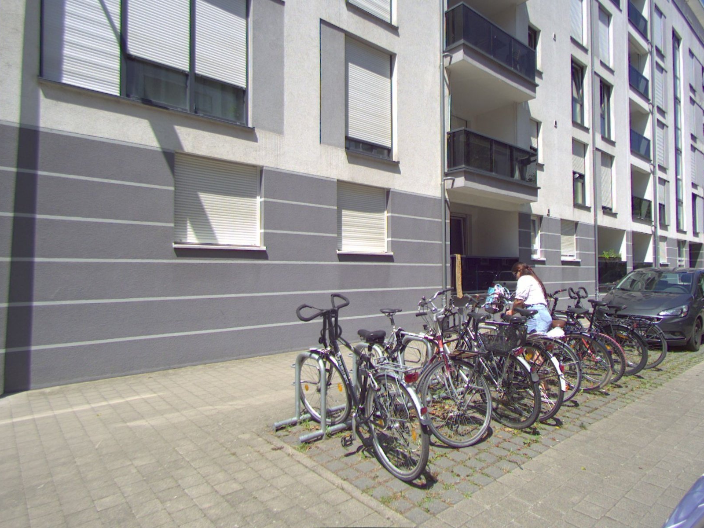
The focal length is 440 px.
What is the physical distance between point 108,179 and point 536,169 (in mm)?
11410

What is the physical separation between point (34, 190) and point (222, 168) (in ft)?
8.08

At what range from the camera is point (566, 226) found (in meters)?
14.5

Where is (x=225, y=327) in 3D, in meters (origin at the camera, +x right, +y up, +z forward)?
(-1.93, -0.94, 6.78)

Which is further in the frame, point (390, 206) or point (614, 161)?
point (614, 161)

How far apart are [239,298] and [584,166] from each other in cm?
1395

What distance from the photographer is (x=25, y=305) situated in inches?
206

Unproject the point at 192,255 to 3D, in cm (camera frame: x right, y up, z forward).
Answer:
(-233, 12, 648)

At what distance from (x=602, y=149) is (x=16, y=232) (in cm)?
1781

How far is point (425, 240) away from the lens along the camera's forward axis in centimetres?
979

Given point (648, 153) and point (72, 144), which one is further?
point (648, 153)

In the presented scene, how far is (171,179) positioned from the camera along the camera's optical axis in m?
6.30

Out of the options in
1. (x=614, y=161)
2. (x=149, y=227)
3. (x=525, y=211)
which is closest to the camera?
(x=149, y=227)

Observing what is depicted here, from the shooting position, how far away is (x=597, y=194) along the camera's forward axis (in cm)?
1575

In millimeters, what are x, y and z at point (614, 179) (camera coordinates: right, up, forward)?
(10662, 3276, 17324)

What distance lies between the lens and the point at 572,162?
14.6 metres

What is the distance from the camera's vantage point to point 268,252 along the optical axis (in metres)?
7.25

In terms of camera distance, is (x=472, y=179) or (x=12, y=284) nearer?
(x=12, y=284)

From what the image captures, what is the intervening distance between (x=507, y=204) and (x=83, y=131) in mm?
9965

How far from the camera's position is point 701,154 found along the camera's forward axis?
85.9 feet

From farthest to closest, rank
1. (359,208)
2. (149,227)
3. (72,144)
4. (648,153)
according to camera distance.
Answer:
(648,153) → (359,208) → (149,227) → (72,144)

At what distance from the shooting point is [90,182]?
5.68 m

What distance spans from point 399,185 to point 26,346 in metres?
6.82
